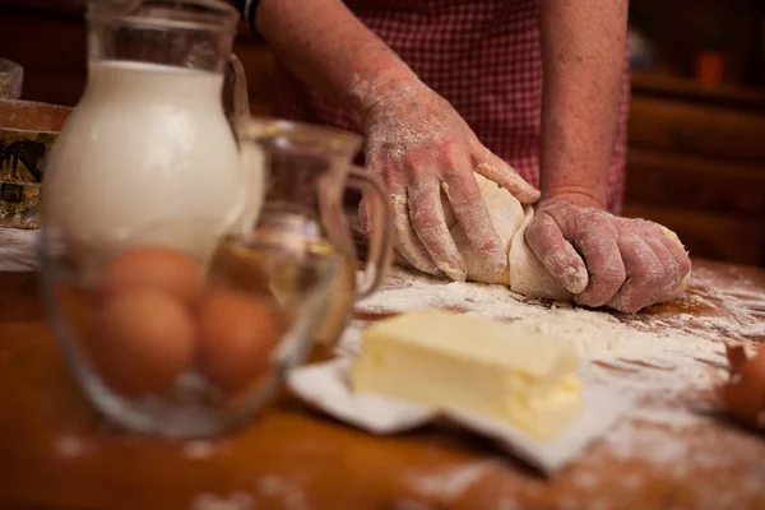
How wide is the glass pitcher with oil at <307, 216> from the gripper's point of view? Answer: 12.2 centimeters
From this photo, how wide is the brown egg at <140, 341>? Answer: 4.7 centimeters
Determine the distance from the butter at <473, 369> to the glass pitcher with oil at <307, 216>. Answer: 13.6 centimeters
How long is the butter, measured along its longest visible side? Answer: 11.1 centimeters
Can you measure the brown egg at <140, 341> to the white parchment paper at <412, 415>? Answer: 14.2 centimeters
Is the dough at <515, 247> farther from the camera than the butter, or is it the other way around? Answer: the dough
